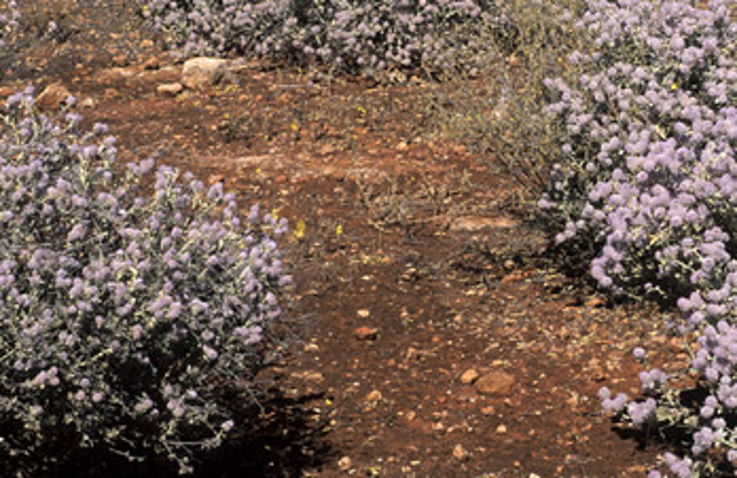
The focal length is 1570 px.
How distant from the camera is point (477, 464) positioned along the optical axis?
4.07m

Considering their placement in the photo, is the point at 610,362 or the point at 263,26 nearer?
the point at 610,362

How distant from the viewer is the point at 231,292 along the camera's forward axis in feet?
13.0

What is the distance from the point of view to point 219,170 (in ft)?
19.3

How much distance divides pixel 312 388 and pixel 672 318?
42.2 inches

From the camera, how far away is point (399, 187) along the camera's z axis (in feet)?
18.5

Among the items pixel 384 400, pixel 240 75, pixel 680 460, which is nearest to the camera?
pixel 680 460

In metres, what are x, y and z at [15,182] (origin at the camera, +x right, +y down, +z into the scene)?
(-0.91, -0.15, 4.09)

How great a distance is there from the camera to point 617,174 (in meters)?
4.45

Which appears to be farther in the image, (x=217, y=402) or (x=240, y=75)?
(x=240, y=75)

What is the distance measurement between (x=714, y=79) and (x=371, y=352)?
4.32 ft

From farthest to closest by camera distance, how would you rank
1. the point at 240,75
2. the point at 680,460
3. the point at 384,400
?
the point at 240,75 → the point at 384,400 → the point at 680,460

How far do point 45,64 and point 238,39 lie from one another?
2.96 ft

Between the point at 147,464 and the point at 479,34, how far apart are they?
3.12 m

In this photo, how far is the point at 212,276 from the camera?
4.08 meters

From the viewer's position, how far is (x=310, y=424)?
14.2 ft

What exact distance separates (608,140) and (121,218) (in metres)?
1.47

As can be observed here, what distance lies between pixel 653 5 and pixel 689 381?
4.20ft

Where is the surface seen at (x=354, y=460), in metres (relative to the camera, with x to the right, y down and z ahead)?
(-0.03, 0.57, 4.16)

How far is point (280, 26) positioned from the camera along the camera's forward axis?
6890 mm

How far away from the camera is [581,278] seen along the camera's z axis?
502cm

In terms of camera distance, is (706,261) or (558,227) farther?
(558,227)

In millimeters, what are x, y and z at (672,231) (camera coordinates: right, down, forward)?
(845, -20, 4346)
